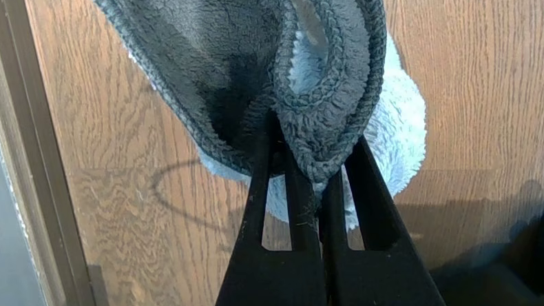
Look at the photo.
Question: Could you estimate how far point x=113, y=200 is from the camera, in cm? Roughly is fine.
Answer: Roughly 54 centimeters

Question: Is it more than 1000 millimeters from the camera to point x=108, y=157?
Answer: No

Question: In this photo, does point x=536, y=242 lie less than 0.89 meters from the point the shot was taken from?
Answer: Yes

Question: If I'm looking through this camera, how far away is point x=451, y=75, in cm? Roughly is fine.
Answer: Roughly 47 centimeters

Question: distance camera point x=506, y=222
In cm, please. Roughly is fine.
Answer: Roughly 55 centimeters

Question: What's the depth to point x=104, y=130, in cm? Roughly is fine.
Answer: Roughly 50 centimeters

